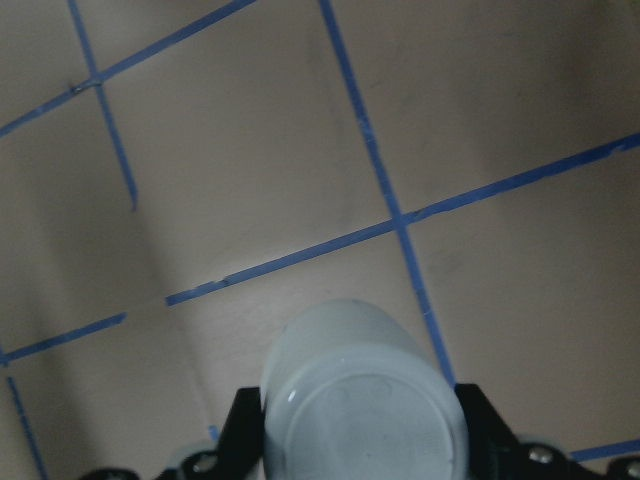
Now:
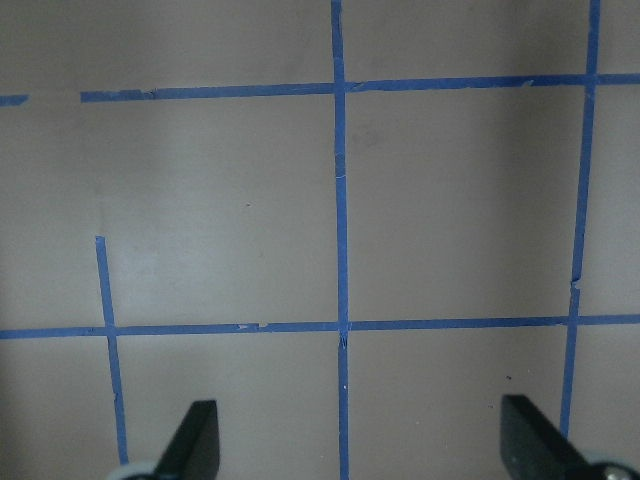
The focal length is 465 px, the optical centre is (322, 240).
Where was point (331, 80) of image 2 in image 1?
[388, 217]
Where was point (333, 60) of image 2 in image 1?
[384, 198]
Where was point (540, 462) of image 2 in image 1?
on the gripper
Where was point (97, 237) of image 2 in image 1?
[212, 427]
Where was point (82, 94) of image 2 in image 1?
[167, 299]
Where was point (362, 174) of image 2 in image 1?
[452, 303]
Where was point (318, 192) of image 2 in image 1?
[410, 334]
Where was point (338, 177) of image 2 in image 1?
[427, 313]
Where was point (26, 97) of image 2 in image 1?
[124, 314]
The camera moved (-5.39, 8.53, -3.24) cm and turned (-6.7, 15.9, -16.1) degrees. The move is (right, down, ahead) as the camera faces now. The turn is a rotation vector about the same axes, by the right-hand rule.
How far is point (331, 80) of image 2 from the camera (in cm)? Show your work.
Same point in image 1: (388, 217)
Lens distortion: small
Without the rotation = (388, 217) rotated by (6.7, -15.9, 16.1) degrees = (271, 164)
Shift in y = 164 - 80 = 84 px
Pixels from centre = 164 - 240 = -76 px
Depth = (focal length * move down - pixels from centre * move ahead) / shift = (465 * 8.53 - (-76) * (-3.24)) / 84 = (3966.45 - 246.24) / 84 = 3720.21 / 84 = 44.3 cm
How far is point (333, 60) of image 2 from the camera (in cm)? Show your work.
Same point in image 1: (384, 198)
Lens distortion: small
Without the rotation = (384, 198) rotated by (6.7, -15.9, 16.1) degrees = (273, 144)
Shift in y = 144 - 60 = 84 px
Pixels from centre = 144 - 240 = -96 px
Depth = (focal length * move down - pixels from centre * move ahead) / shift = (465 * 8.53 - (-96) * (-3.24)) / 84 = (3966.45 - 311.04) / 84 = 3655.41 / 84 = 43.5 cm
